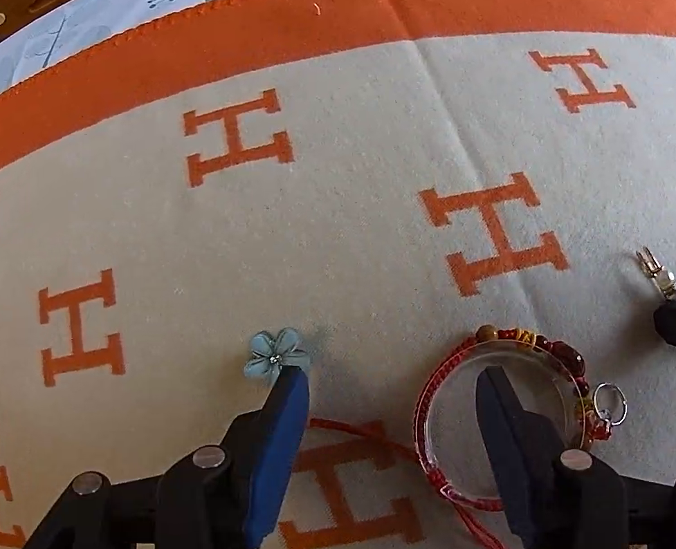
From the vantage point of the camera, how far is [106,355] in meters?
0.15

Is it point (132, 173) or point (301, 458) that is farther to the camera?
point (132, 173)

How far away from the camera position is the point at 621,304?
0.450 ft

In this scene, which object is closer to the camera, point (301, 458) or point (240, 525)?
point (240, 525)

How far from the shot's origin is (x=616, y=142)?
160 millimetres

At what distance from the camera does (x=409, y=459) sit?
0.422 ft

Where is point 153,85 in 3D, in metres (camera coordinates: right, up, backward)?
(-0.099, 0.097, -0.192)

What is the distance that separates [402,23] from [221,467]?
0.21m

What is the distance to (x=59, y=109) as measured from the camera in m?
0.20

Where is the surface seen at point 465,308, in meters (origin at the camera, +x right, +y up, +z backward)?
(0.044, -0.012, -0.143)

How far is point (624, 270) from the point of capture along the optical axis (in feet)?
0.46

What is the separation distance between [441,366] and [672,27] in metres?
0.29

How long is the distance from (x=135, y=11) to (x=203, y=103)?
128 millimetres

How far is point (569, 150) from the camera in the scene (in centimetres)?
16.0

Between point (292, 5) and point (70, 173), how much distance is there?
0.487 ft

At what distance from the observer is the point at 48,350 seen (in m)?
0.15

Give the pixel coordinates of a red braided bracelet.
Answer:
(535, 347)

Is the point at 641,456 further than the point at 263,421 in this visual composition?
Yes

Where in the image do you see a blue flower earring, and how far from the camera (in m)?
(276, 352), 0.133 m
